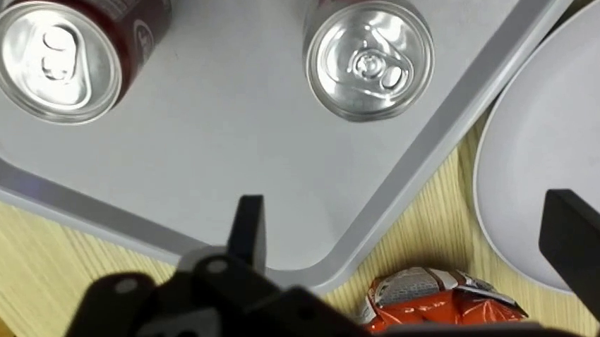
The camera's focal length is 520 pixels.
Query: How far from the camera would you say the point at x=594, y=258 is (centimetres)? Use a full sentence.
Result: Seen from the camera, the point at x=594, y=258 lies at a depth of 12.9 centimetres.
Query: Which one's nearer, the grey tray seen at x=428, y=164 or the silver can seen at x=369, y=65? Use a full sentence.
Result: Comparing the grey tray seen at x=428, y=164 and the silver can seen at x=369, y=65, the smaller distance from the camera belongs to the silver can.
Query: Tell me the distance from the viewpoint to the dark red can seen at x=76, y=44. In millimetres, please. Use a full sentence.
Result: The estimated depth of the dark red can seen at x=76, y=44 from the camera is 209 millimetres.
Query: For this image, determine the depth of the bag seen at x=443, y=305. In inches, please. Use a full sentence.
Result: The bag seen at x=443, y=305 lies at roughly 13.9 inches from the camera.
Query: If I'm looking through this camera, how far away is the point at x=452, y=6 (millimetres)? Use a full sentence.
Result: The point at x=452, y=6 has a depth from the camera of 304 millimetres.
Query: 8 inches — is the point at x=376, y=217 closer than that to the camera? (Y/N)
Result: N
